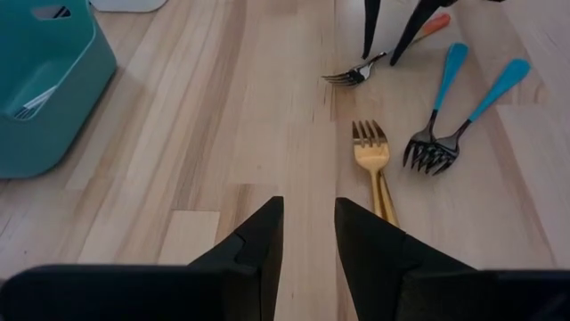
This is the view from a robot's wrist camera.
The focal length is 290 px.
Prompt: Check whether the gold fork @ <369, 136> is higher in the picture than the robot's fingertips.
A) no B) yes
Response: B

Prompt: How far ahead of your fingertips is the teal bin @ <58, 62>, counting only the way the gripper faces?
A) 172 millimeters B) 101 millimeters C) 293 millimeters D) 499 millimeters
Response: C

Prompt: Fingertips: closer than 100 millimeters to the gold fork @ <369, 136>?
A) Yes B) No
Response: B

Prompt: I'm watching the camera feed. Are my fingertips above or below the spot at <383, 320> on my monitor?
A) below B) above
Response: B

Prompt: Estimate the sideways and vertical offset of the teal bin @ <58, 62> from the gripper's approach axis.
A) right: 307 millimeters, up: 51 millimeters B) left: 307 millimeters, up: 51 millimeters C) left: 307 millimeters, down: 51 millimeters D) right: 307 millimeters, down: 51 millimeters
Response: B

